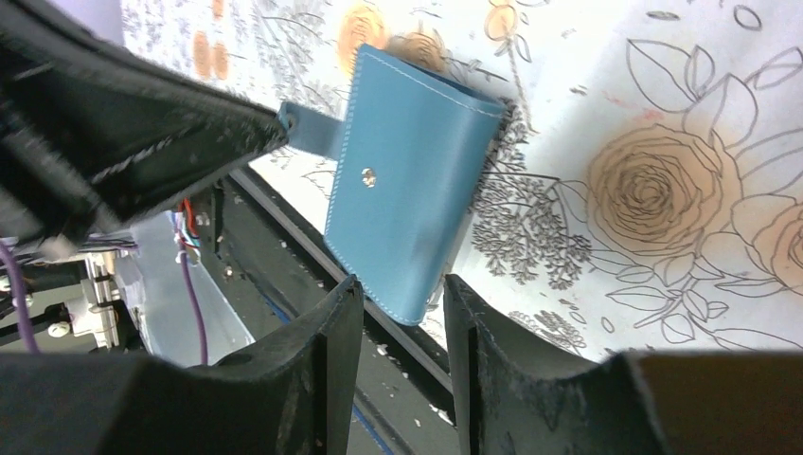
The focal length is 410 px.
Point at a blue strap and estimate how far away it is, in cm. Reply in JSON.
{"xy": [313, 128], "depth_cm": 19.9}
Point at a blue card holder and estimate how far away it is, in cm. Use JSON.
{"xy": [408, 142], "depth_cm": 16.5}
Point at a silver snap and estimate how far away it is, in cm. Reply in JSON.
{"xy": [369, 177], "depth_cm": 18.6}
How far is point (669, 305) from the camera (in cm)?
12.3
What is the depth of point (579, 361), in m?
0.073
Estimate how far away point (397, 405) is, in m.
0.234
